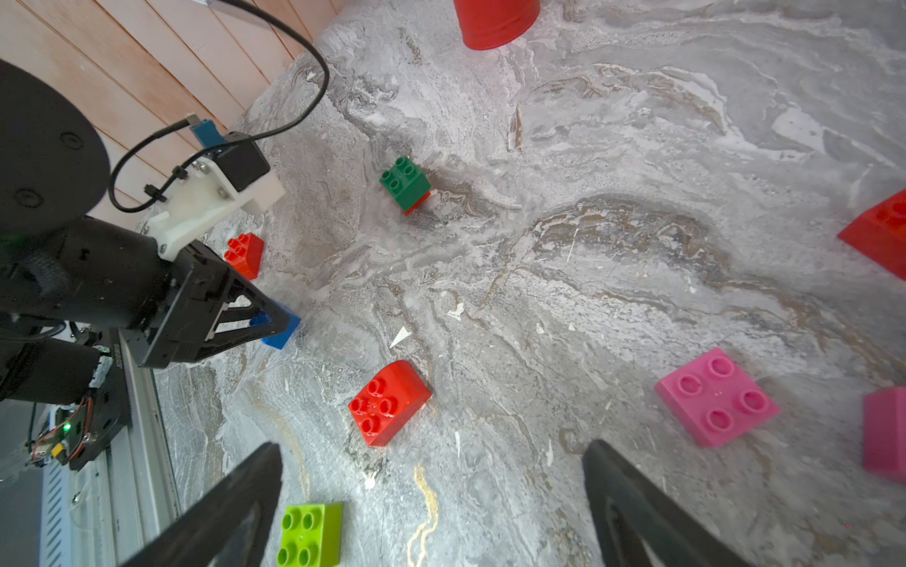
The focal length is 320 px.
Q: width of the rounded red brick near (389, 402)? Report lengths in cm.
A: 3.7 cm wide.
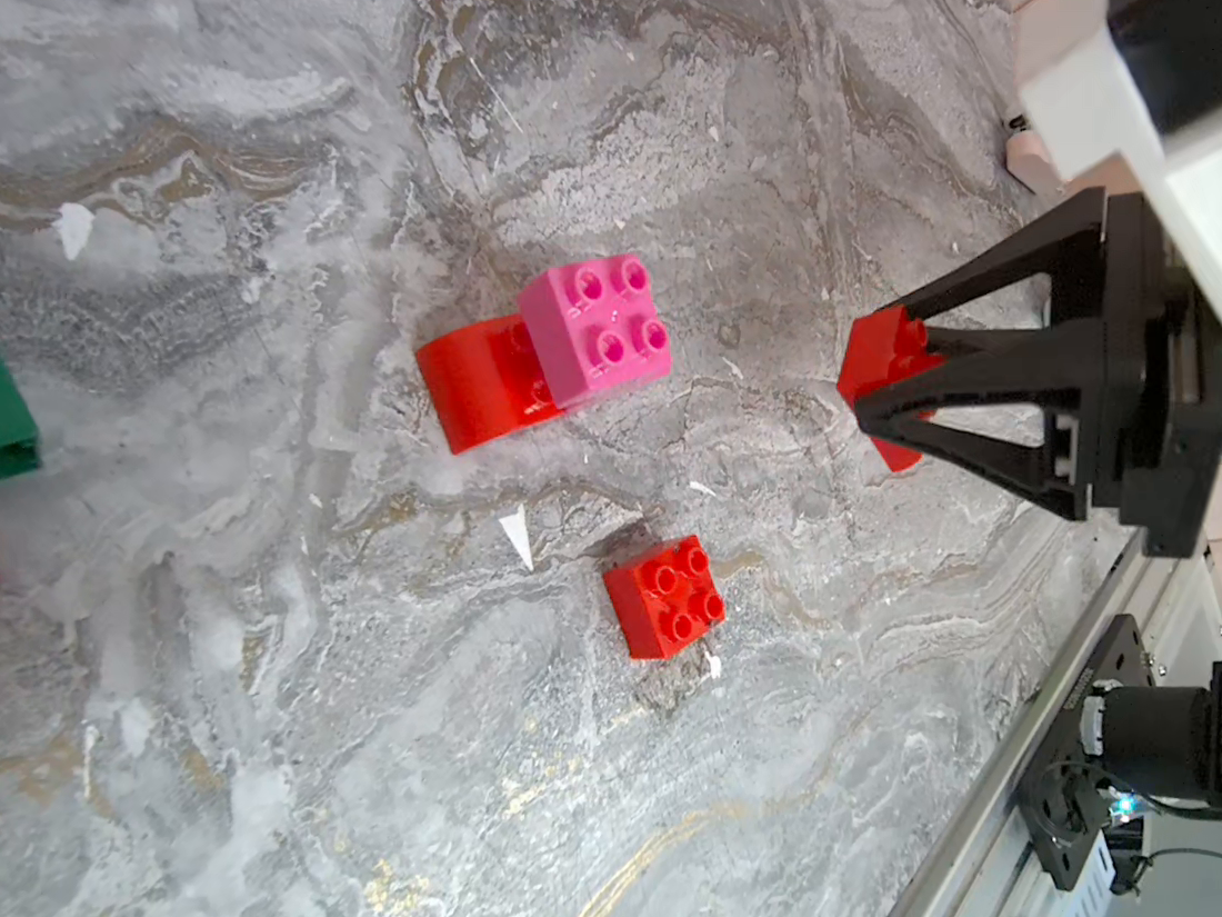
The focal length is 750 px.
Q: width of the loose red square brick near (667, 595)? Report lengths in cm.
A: 3.6 cm wide.
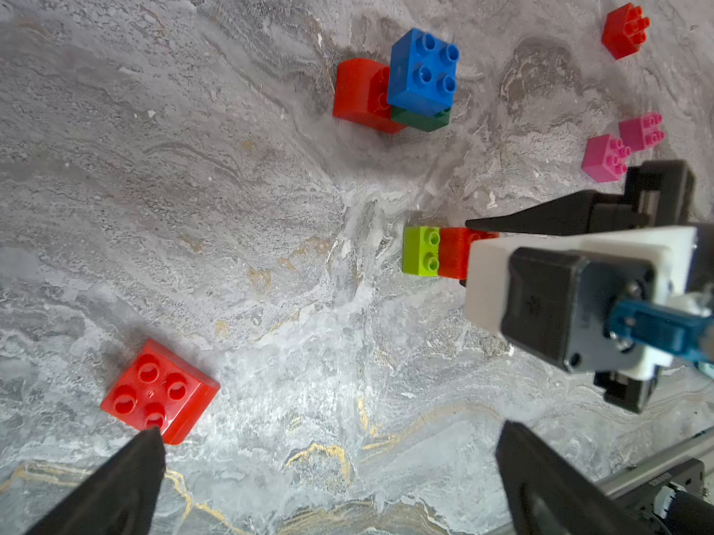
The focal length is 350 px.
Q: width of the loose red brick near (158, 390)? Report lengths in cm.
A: 4.5 cm wide.
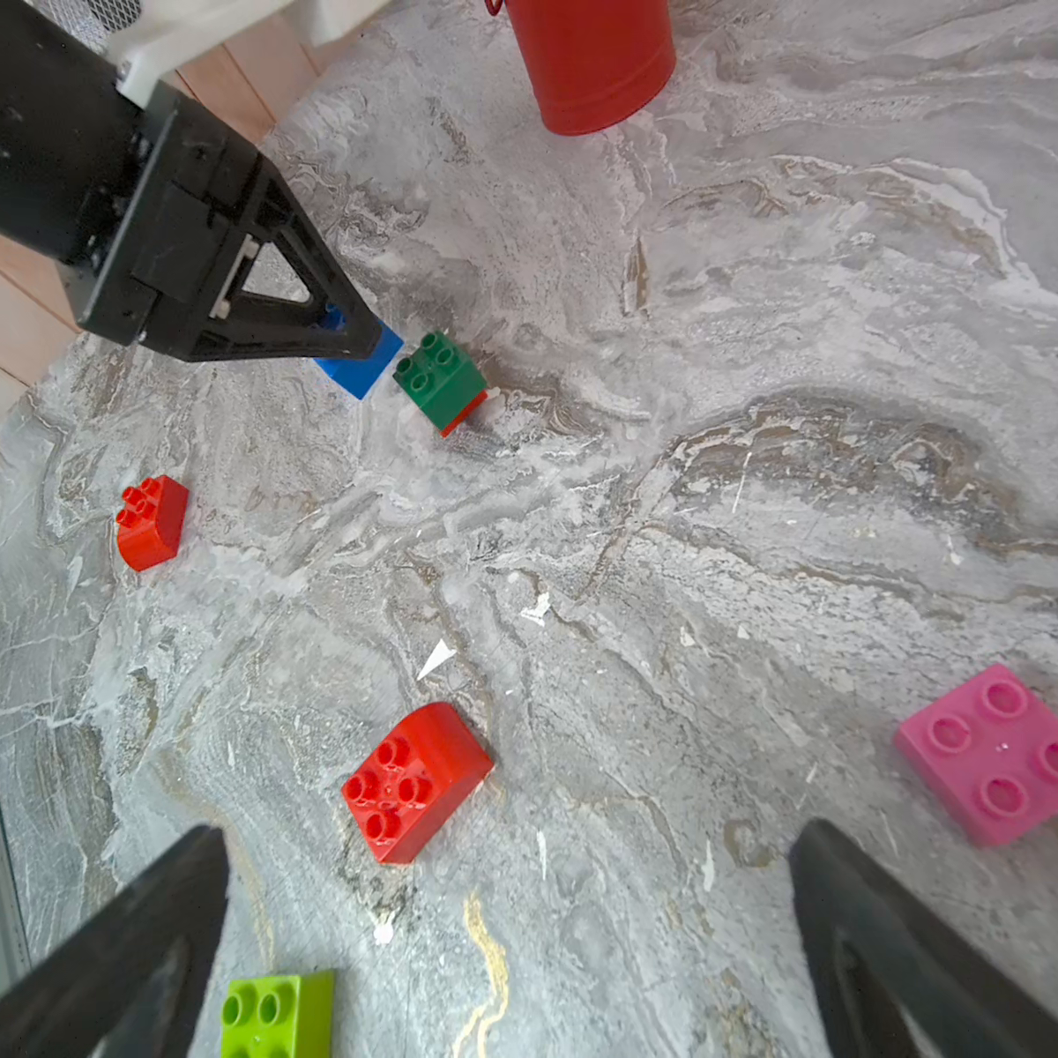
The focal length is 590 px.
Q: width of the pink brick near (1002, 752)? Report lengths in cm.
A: 3.5 cm wide.
